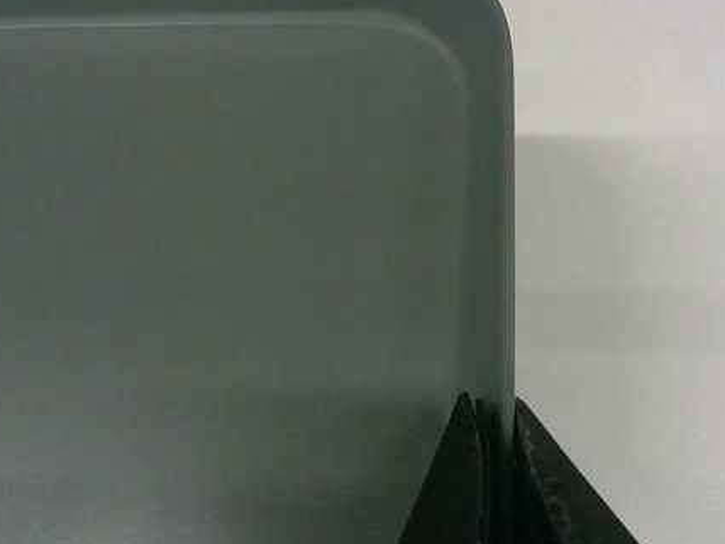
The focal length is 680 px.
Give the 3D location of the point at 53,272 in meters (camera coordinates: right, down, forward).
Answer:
(-0.057, 0.000, 0.129)

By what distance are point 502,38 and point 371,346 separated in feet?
0.202

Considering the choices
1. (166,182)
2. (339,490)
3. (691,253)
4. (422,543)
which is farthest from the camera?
(691,253)

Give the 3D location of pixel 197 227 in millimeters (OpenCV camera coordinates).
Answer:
(-31, -8, 130)

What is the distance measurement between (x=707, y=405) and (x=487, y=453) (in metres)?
0.112

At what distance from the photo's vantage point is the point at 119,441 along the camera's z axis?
0.113m

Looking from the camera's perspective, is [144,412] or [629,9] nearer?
[144,412]

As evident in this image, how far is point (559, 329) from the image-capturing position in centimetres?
18.8

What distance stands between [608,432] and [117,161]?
0.136 meters

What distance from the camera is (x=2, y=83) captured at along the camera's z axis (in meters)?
0.155

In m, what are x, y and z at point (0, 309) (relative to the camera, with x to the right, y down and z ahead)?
(-0.065, 0.007, 0.127)

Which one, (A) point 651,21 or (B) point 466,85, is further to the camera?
(A) point 651,21

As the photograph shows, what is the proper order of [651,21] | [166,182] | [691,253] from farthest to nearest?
[651,21] → [691,253] → [166,182]

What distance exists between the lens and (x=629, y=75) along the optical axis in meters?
0.226

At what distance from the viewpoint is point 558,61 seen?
0.233m

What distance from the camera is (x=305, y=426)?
110 mm

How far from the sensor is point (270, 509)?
0.345ft

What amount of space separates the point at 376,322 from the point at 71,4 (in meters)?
0.104

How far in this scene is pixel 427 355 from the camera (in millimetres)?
114

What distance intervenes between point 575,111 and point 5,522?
193 mm

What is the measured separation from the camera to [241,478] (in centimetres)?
10.8

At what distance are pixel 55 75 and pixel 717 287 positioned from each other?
7.08 inches

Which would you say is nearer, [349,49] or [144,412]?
[144,412]
